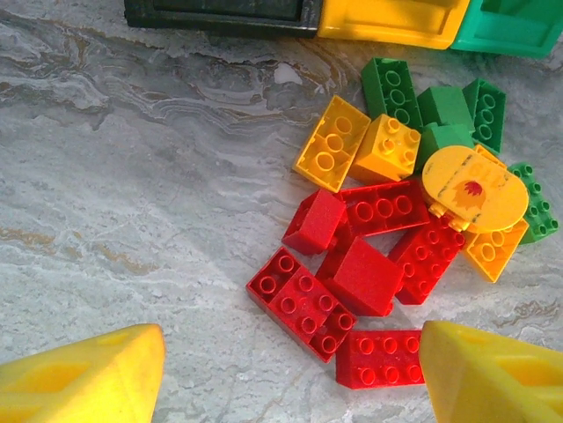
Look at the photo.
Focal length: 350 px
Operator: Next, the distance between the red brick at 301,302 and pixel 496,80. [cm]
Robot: 30.1 centimetres
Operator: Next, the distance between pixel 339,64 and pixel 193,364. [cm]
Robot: 23.7 centimetres
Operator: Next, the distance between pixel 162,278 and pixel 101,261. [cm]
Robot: 3.3 centimetres
